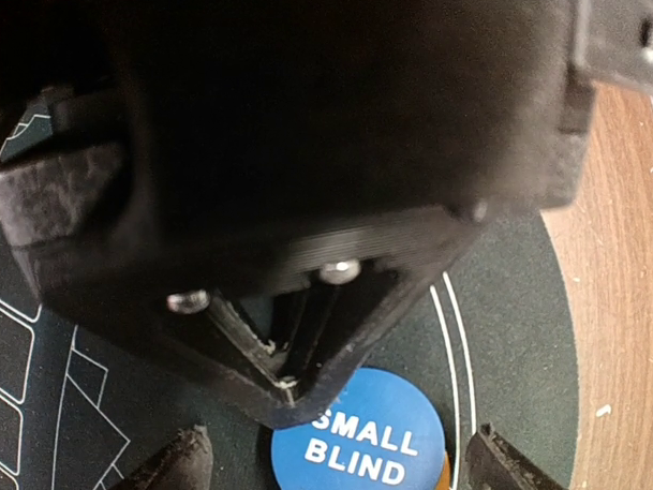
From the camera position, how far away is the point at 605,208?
4.67 inches

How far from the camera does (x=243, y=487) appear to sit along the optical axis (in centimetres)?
9.6

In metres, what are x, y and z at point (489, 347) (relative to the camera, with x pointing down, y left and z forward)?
(0.033, -0.053, 0.106)

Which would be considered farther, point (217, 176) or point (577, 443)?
point (577, 443)

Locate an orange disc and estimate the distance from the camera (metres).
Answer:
(445, 485), 0.085 metres

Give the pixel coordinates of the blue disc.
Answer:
[359,444]

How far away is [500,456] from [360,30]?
8.7cm

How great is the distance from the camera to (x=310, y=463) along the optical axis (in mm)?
86

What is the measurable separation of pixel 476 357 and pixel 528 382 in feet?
0.075

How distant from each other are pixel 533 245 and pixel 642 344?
74mm

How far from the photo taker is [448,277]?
0.362 ft

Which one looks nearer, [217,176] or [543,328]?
[217,176]

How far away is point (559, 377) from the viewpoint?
10.3 centimetres

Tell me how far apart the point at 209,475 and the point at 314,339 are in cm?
5.9

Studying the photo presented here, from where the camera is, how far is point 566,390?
102 mm

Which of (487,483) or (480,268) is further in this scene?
(480,268)

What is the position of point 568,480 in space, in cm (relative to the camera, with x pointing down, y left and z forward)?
(8.9, -9.2, 9.5)

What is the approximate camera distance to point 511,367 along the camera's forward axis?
10.5 centimetres

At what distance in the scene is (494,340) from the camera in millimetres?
106
